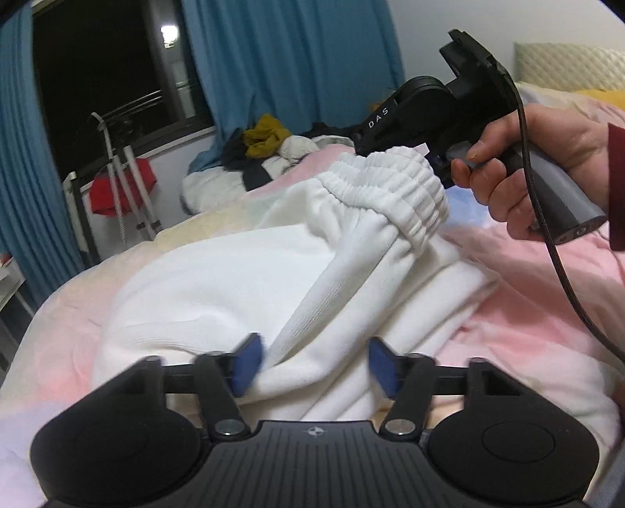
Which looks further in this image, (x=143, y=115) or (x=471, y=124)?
(x=143, y=115)

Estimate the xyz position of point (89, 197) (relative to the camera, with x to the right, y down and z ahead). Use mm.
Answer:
(-1301, -427, 1270)

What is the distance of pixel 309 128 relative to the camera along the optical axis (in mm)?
1777

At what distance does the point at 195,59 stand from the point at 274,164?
85.3 centimetres

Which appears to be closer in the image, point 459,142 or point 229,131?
point 459,142

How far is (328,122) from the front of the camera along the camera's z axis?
180.5 centimetres

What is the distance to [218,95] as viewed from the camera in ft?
4.472

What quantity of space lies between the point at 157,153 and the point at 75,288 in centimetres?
132.6

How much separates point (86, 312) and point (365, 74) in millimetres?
2186

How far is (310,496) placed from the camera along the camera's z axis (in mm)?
44

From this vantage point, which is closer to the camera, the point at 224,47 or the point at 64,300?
the point at 64,300

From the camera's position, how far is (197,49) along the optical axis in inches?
46.70

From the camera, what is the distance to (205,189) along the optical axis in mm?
1190

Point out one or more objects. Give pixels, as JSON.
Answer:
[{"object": "white garment", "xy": [242, 281]}, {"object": "dark window", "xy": [102, 67]}, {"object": "black cable", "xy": [563, 274]}, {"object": "pastel bedspread", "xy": [520, 313]}, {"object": "ribbed elastic cuff", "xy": [391, 192]}]

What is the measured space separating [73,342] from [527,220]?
536 mm

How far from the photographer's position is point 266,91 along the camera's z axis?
5.098ft

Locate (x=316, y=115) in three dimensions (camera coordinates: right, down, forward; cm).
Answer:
(0.4, -104.3, 177.6)

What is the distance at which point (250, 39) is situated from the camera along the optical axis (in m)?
1.362
